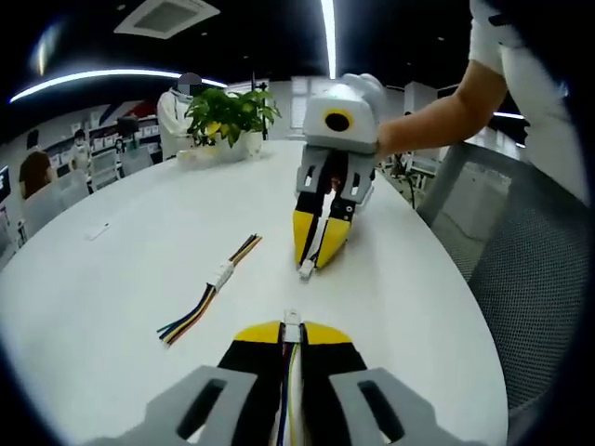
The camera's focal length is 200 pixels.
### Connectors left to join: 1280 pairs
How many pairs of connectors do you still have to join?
I still have 1280 pairs of connectors to join.

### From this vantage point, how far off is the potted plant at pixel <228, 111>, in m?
0.591 m.

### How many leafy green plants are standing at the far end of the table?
There is one leafy green plant.

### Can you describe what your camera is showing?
Two grippers with yellow tips, one held by a person's arm, are holding white connectors with wires over a white table in an office, with another bundle of colored wires lying nearby and a leafy plant at the back.

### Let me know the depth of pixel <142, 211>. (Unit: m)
0.316 m.

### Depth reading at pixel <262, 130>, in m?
0.726 m.

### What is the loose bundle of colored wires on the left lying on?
The white table

